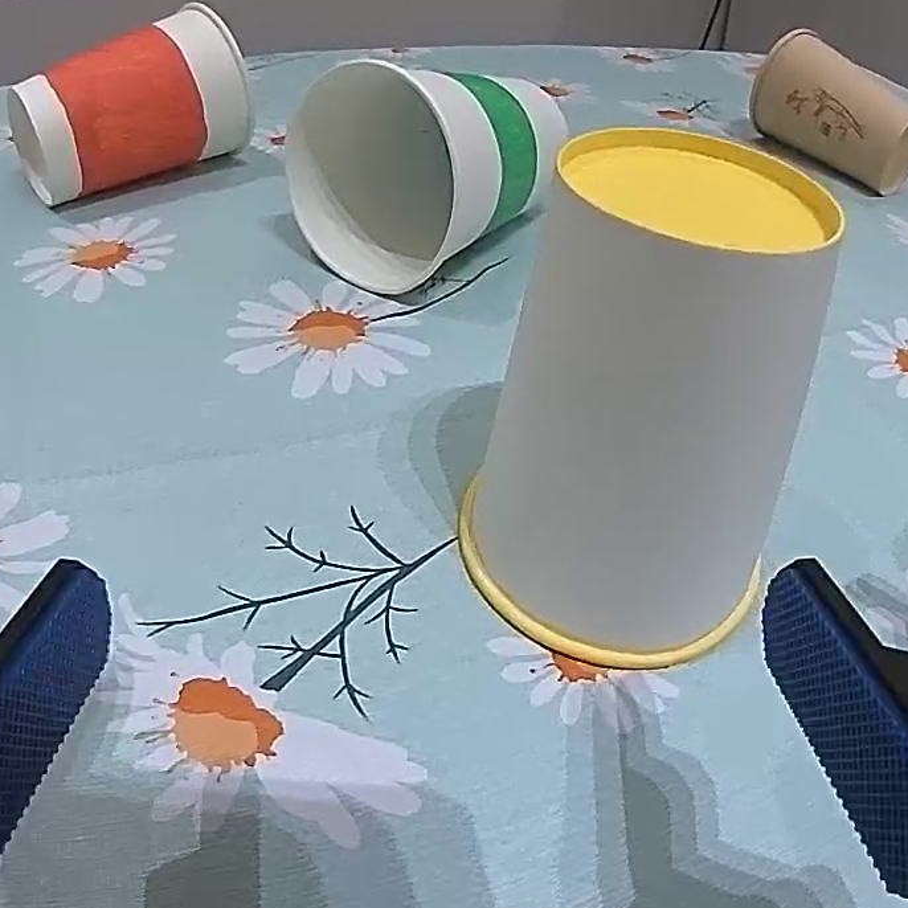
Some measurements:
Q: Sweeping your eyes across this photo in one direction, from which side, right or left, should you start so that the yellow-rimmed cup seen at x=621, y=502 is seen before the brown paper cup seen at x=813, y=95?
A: left
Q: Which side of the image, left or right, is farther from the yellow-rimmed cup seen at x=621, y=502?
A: left
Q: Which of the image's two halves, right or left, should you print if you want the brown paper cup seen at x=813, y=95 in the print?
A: right
